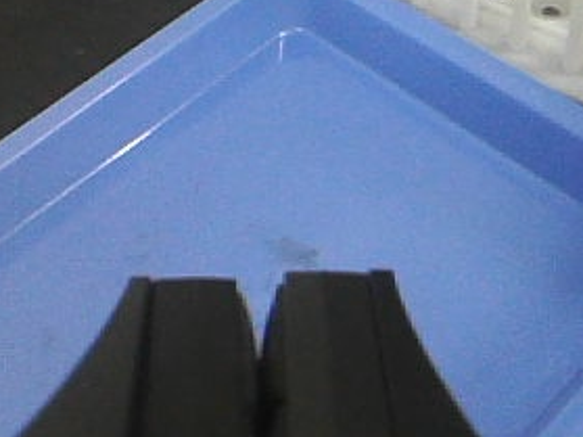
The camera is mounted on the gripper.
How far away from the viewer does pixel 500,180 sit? 455 mm
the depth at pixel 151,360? 109 mm
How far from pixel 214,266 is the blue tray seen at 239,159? 59 mm
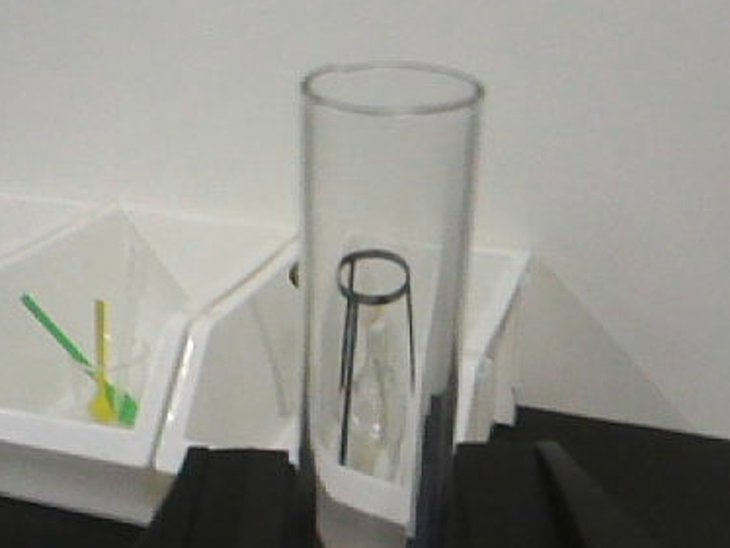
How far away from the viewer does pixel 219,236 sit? 702 mm
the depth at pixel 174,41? 672 mm
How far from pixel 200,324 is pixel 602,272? 274 mm
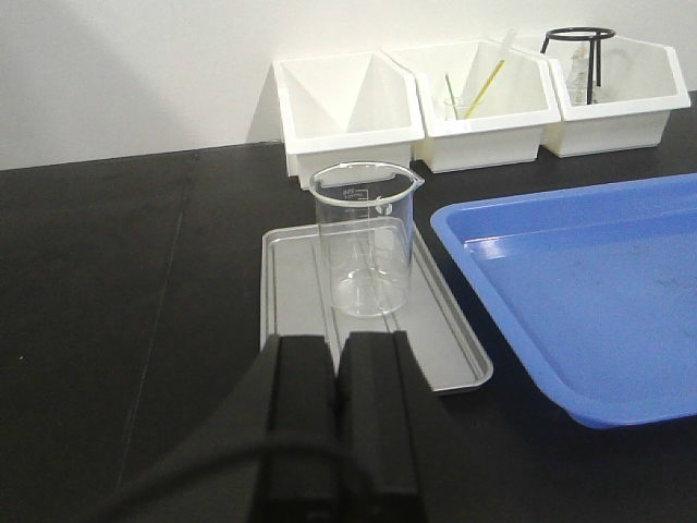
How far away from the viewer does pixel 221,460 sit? 74 mm
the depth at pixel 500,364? 349 mm
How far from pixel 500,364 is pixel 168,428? 212 mm
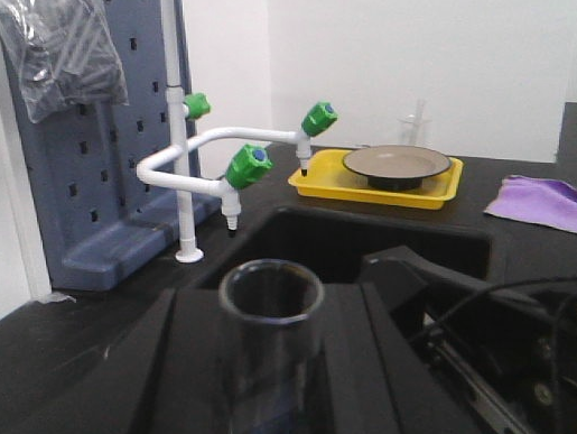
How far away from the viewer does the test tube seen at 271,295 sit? 110 mm
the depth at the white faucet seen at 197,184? 690 mm
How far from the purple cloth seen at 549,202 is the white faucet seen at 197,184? 724 mm
